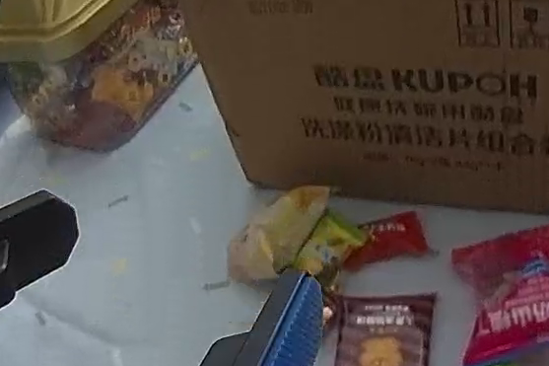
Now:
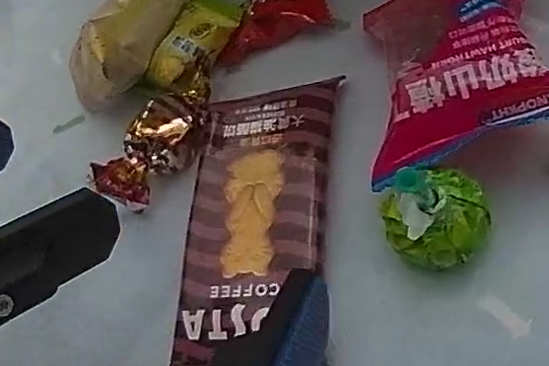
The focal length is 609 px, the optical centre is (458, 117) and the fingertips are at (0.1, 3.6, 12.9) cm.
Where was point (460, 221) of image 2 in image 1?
out of view
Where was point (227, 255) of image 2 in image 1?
out of view
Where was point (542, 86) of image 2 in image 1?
out of view
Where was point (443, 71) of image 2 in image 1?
[511, 308]
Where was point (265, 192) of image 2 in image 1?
[389, 364]
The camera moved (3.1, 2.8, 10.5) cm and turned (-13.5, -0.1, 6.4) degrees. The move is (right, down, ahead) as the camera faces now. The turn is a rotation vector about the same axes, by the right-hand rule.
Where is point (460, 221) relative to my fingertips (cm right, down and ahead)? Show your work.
In image 1: out of view, so can't triangulate
Depth by eye: about 13.3 cm
Right of the camera = (x - centre x) * depth / focal length = (460 - 458) * 13.3 / 609 = 0.0 cm
Down from the camera = (y - centre y) * depth / focal length = (221 - 117) * 13.3 / 609 = 2.3 cm
From the fingertips = (right, down, depth) - fingertips = (0.0, 2.3, 13.3) - (0.1, 3.6, 12.9) = (-0.1, -1.3, 0.4) cm
Between the fingers? maybe
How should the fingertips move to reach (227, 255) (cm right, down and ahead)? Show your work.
In image 1: out of view, so can't triangulate
Depth by eye: about 14.8 cm
Right of the camera: about -6.0 cm
Down from the camera: about 3.6 cm
From the fingertips = (right, down, depth) - fingertips = (-6.0, 3.6, 14.8) - (0.1, 3.6, 12.9) = (-6.1, 0.0, 1.9) cm
Between the fingers? no
